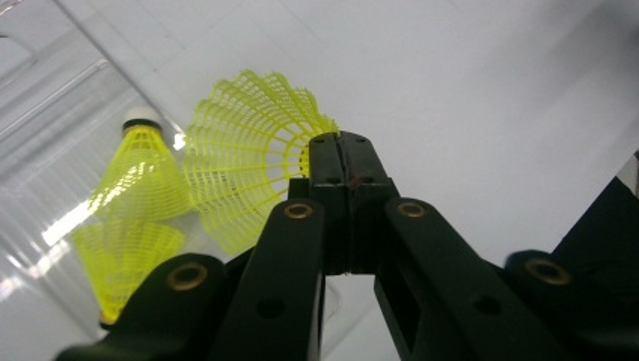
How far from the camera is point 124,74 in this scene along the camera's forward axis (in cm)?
26.2

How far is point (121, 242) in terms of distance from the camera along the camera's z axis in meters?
0.23

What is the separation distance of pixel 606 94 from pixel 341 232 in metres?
0.36

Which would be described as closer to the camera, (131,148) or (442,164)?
(131,148)

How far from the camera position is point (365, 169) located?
100 mm

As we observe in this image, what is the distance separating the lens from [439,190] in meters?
0.28

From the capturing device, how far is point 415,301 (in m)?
0.07

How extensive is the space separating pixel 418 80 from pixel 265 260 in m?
0.27

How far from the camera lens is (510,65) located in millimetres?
303

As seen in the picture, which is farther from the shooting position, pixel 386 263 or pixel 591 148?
pixel 591 148

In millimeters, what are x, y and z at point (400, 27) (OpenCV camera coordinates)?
(73, -139, 295)

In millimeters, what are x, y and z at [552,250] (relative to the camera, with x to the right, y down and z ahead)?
(203, 61, 284)

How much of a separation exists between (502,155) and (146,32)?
0.32 m

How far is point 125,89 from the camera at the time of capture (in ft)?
0.85

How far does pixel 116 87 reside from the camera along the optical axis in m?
0.26

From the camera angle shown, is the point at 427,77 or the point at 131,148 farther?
the point at 427,77

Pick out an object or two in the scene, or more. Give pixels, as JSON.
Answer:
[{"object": "yellow mesh plastic shuttlecock", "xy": [244, 160]}]
